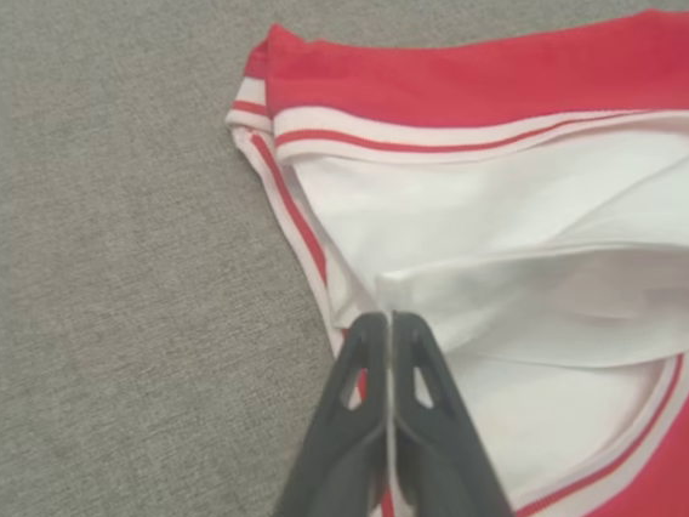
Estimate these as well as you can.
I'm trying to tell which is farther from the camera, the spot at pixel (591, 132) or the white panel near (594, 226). The spot at pixel (591, 132)
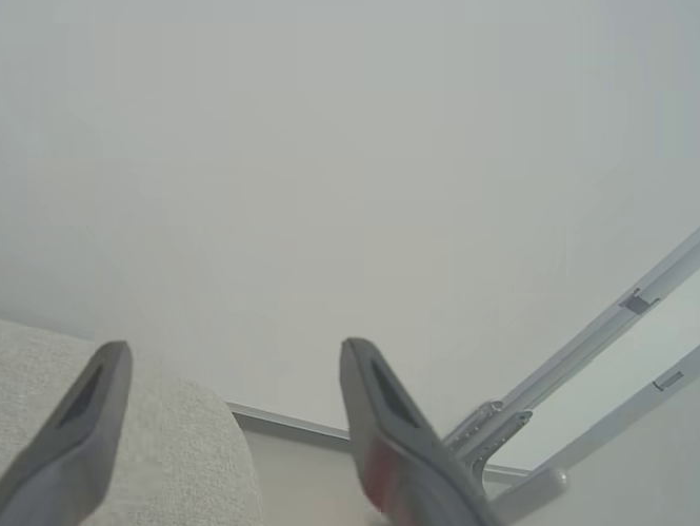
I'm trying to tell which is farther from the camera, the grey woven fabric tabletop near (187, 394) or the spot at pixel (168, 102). The spot at pixel (168, 102)
